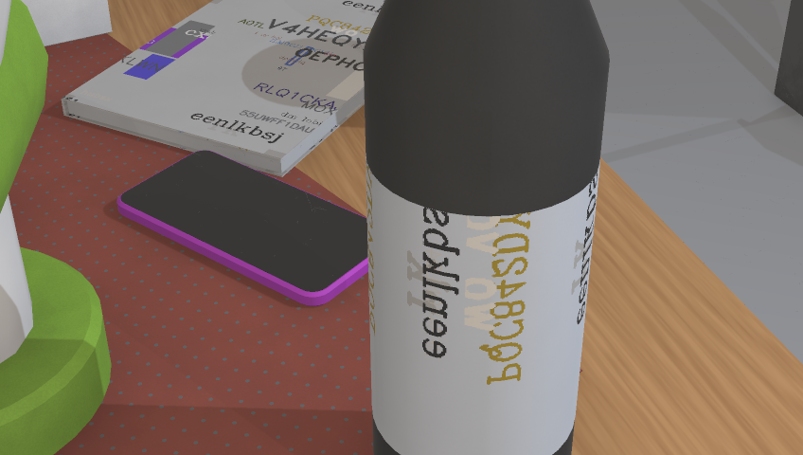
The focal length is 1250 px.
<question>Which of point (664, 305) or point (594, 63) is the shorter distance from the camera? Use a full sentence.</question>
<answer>Of the two, point (664, 305) and point (594, 63), the one nearest the camera is point (594, 63).</answer>
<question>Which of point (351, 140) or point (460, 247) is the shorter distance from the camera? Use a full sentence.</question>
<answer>Of the two, point (351, 140) and point (460, 247), the one nearest the camera is point (460, 247).</answer>
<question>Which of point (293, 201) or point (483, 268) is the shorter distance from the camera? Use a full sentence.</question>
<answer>Of the two, point (293, 201) and point (483, 268), the one nearest the camera is point (483, 268).</answer>
